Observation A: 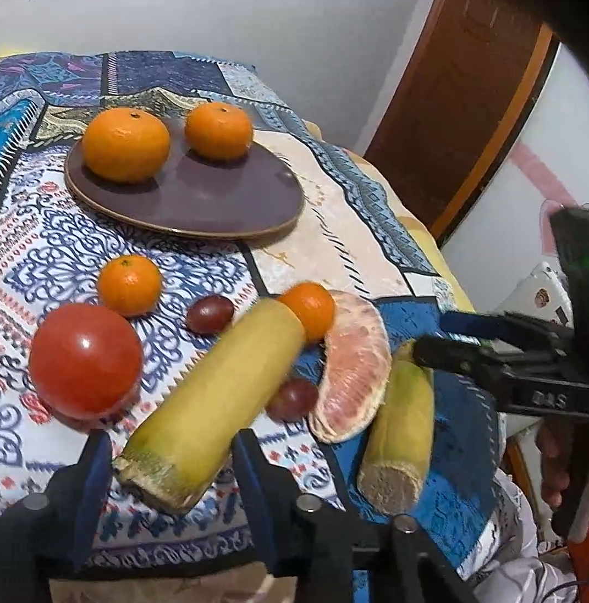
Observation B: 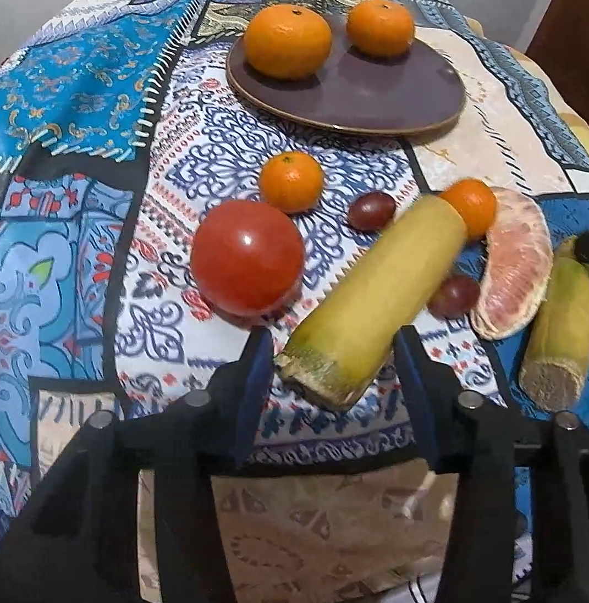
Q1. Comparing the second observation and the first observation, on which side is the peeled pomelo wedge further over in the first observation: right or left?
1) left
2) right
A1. 1

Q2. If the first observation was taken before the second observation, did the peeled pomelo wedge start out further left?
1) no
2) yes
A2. 2

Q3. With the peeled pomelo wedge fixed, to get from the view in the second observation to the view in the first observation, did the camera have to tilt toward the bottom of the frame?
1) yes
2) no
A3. 2

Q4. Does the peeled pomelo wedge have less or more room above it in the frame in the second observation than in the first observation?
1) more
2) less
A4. 2

